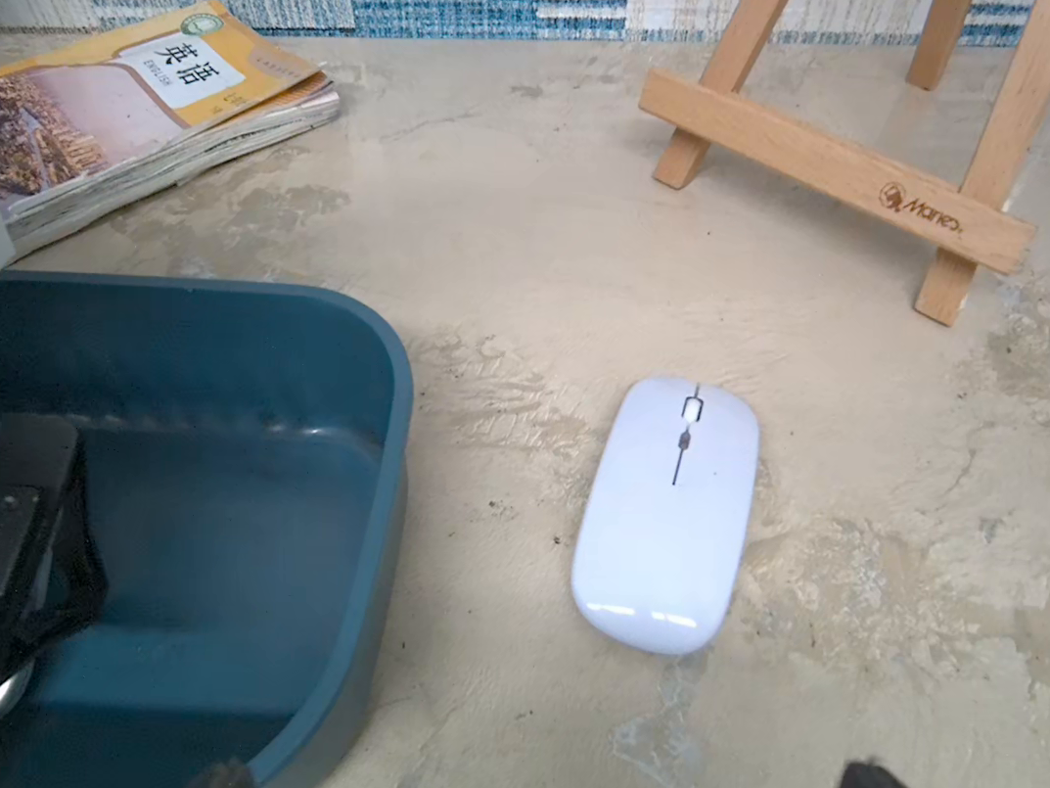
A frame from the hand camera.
- length estimate for the white mouse at (670, 496): 10.6 centimetres
- the white mouse at (670, 496) depth (from camera): 24.0 centimetres
- the white mouse at (670, 496) aperture needed: 5.6 centimetres
